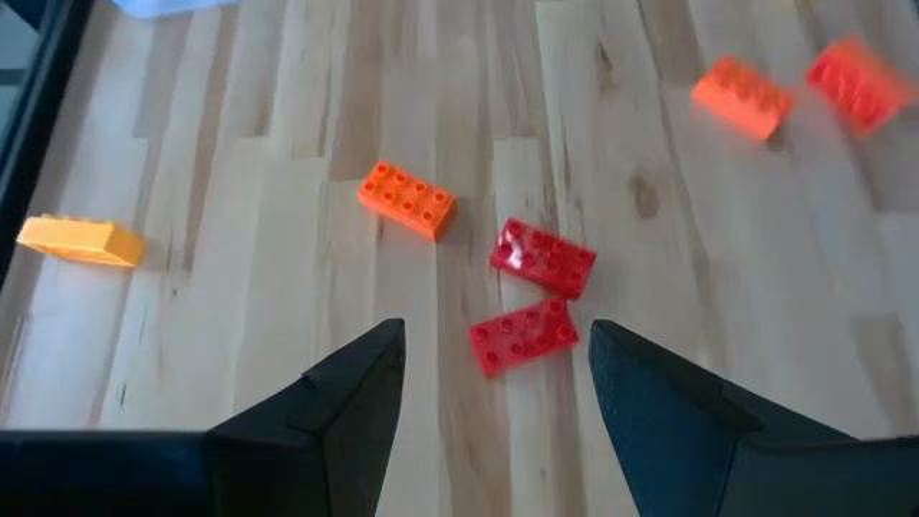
breadth of the red block at column 532, row 253:
3.2 cm
the orange block at column 407, row 200 actual length:
6.6 cm
the orange block at column 407, row 200 width estimate:
3.2 cm
the red block at column 532, row 253 longest visible dimension:
6.4 cm
